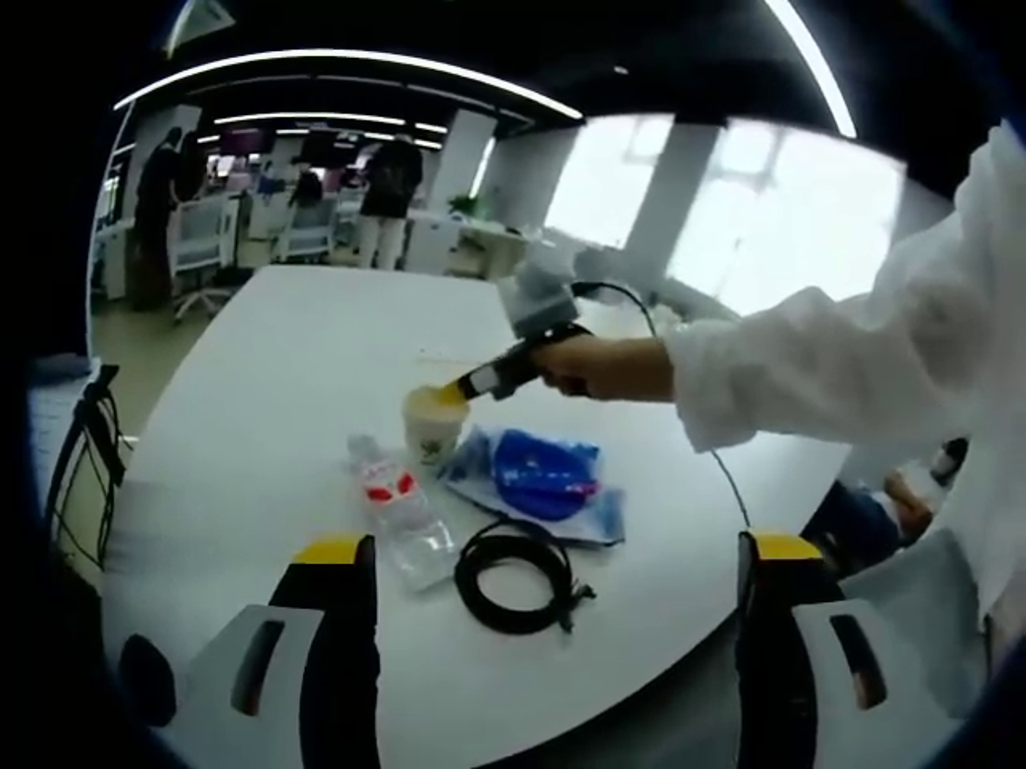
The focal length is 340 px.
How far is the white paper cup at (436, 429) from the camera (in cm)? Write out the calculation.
Actual size ≈ 5.9 cm
Opposite edges: (404, 417), (457, 437)
Apparent size = √((457 - 404)² + (437 - 417)²) = 57 px
Depth = focal length × actual size / apparent size = 340 × 5.9 / 57 = 35.2 cm
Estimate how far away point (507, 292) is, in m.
0.318
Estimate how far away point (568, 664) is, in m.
0.226
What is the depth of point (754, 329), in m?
0.213
